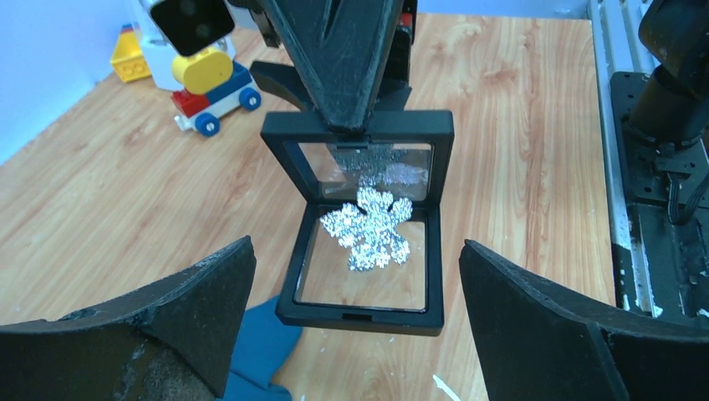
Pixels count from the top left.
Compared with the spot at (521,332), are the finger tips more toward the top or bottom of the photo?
Top.
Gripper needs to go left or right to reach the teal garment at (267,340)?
Left.
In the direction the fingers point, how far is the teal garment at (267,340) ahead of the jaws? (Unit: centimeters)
~1.4 cm.
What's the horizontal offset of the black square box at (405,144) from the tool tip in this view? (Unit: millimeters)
17 mm to the right.
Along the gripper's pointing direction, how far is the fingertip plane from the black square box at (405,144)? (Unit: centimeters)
~1.8 cm.
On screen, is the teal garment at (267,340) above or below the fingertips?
Below.
